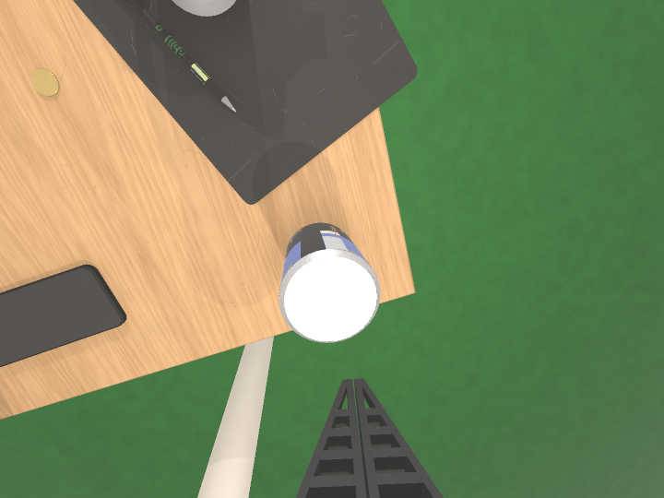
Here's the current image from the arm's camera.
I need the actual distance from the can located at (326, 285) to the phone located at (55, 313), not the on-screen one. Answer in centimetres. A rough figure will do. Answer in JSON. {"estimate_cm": 29}
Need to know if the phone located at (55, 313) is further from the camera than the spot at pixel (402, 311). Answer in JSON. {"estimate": false}
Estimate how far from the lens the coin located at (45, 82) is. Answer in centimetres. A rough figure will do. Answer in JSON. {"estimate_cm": 23}
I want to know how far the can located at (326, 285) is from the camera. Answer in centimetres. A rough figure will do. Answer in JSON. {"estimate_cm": 19}
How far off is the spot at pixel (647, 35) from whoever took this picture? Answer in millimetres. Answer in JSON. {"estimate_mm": 902}
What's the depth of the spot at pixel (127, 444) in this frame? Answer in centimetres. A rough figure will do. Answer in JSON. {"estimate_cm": 111}
